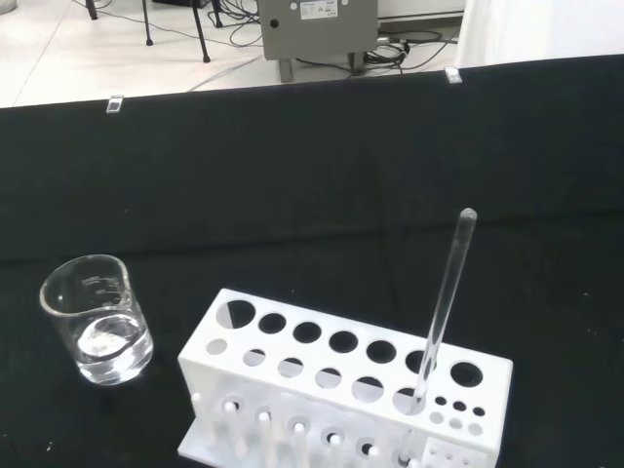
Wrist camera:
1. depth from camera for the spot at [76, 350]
Seen from the camera, the spot at [76, 350] lies at a depth of 48.9 cm.
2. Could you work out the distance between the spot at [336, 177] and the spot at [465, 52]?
A string stretched from the spot at [336, 177] to the spot at [465, 52] would measure 119.5 cm.
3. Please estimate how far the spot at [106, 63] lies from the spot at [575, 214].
The actual distance between the spot at [106, 63] and the spot at [575, 214] is close to 231.8 cm.
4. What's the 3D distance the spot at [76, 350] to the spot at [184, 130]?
The direct distance between the spot at [76, 350] and the spot at [184, 130] works out to 40.5 cm.
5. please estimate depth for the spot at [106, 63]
The distance from the camera to the spot at [106, 63] is 253.2 cm.
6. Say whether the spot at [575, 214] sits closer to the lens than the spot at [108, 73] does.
yes
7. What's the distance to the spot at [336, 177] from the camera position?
The spot at [336, 177] has a depth from the camera of 71.9 cm.
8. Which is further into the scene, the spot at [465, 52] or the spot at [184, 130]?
Between the spot at [465, 52] and the spot at [184, 130], the greater distance from the camera belongs to the spot at [465, 52].
